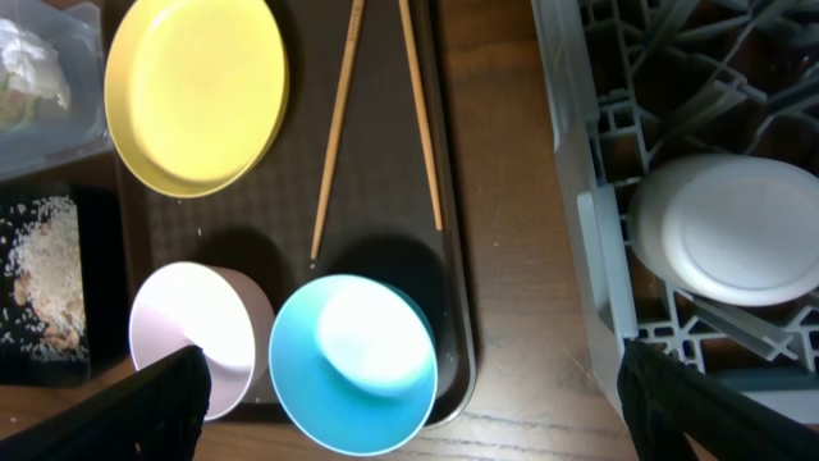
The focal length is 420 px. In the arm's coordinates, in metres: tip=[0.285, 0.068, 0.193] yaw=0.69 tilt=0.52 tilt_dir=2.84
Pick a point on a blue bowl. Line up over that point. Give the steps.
Blue bowl: pixel (362, 415)
Going straight down, the gripper lands at: (494, 280)
Offset right in the picture ≈ -0.091 m
Offset up in the picture ≈ -0.100 m
Picture right, in the arm's axes = (cos(yaw), sin(yaw)) = (cos(0.69), sin(0.69)) = (0.771, 0.637)
Picture up, in the arm's axes = (-sin(yaw), cos(yaw)) = (-0.637, 0.771)
Move = offset right × picture right + offset up × picture up = -0.091 × (0.771, 0.637) + (-0.100) × (-0.637, 0.771) = (-0.006, -0.135) m
Target = tip + move = (0.285, 0.068) + (-0.006, -0.135) = (0.279, -0.067) m
Length of the move = √((-0.006)² + (-0.135)²) = 0.135 m
Already lined up (within 0.02 m)? 0.135 ≥ 0.02, so no
